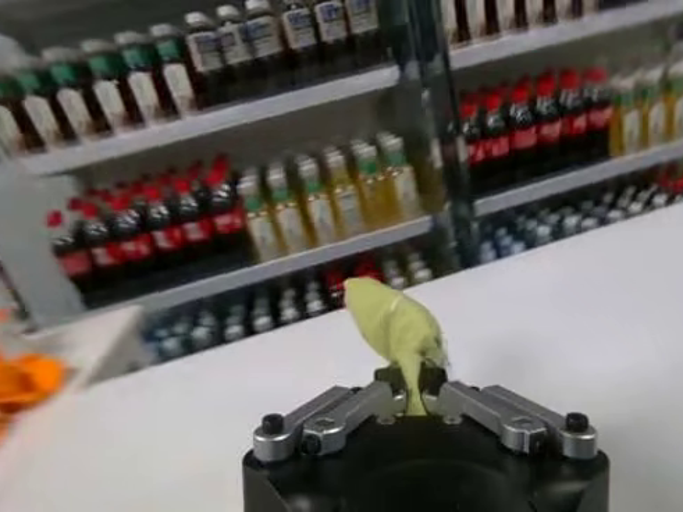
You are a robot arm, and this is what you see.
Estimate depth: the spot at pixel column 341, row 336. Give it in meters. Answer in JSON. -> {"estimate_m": 0.563}
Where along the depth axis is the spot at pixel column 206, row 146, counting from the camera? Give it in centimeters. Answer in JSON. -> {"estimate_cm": 133.3}
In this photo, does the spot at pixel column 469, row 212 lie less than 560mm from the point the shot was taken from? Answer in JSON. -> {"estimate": false}
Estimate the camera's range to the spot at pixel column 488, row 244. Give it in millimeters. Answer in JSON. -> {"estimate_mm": 1244}
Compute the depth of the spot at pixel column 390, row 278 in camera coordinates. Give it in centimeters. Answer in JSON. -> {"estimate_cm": 122.6}
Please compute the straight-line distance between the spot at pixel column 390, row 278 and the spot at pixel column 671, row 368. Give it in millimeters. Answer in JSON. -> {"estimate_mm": 873}
